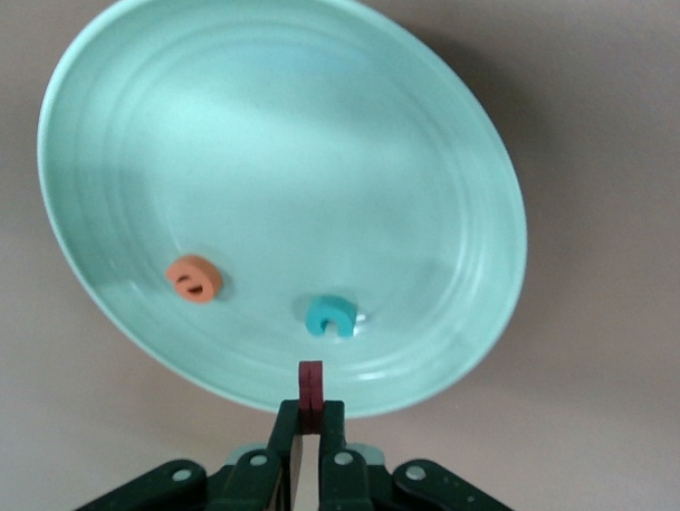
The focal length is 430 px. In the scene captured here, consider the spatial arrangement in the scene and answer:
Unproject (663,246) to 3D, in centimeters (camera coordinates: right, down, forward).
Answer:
(12.5, -0.3, 16.6)

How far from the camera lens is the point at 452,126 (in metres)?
0.14

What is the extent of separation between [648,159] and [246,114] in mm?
145

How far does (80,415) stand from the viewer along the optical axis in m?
0.33

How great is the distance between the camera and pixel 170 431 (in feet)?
1.03

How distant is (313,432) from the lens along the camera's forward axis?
15.3 centimetres

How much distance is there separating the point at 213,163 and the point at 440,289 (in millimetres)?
110

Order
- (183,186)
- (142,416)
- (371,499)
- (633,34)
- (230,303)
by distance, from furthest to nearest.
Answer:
1. (142,416)
2. (230,303)
3. (183,186)
4. (633,34)
5. (371,499)

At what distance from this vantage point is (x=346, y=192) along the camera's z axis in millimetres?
175

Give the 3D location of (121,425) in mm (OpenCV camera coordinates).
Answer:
(-166, 129, 323)

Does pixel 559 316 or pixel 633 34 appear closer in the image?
pixel 633 34

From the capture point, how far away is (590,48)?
0.14 meters

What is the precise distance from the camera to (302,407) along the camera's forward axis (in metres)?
0.15

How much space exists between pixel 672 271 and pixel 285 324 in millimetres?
171

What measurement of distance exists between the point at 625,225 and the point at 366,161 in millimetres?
102

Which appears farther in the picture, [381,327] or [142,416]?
[142,416]

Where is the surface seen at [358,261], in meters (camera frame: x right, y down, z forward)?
(0.008, 0.002, 0.192)

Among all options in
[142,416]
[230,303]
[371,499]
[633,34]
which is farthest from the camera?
[142,416]

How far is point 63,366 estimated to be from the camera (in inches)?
11.57

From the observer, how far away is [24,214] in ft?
0.73

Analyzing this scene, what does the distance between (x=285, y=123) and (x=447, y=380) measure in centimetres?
12.9

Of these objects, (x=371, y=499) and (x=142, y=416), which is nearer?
(x=371, y=499)

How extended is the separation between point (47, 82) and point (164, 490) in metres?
0.17
